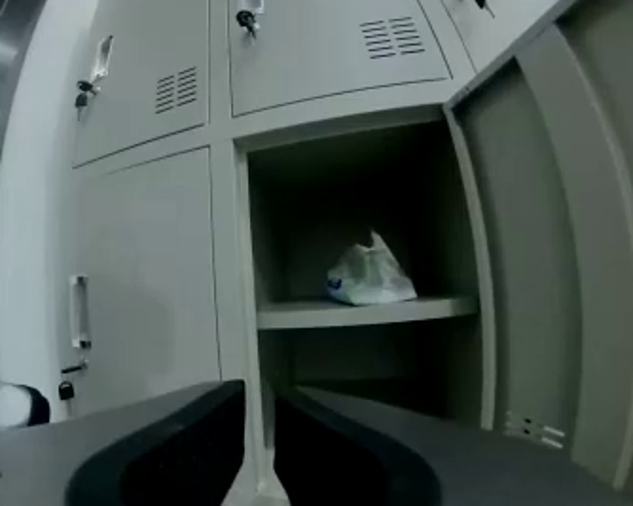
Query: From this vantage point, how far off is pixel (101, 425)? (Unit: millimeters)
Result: 55
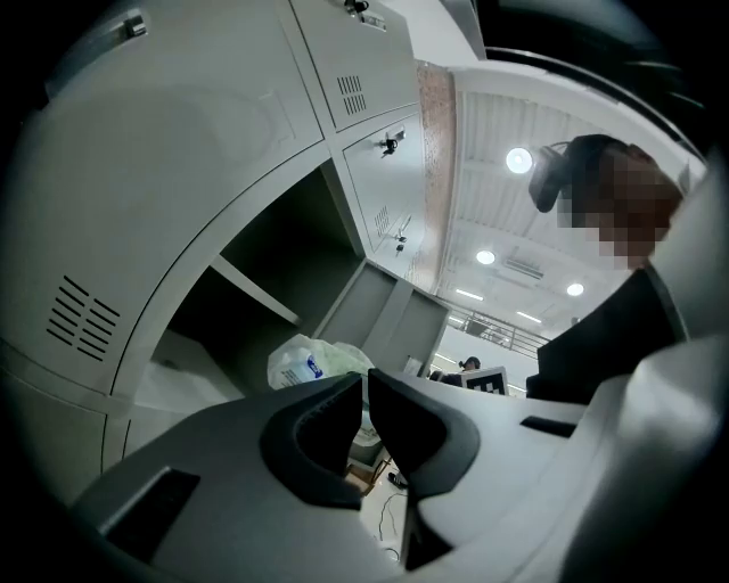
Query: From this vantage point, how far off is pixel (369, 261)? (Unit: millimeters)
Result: 431
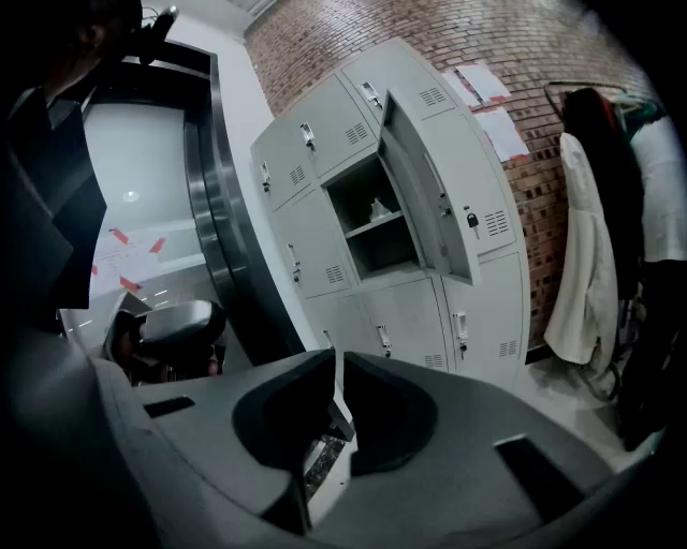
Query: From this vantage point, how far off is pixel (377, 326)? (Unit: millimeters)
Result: 641
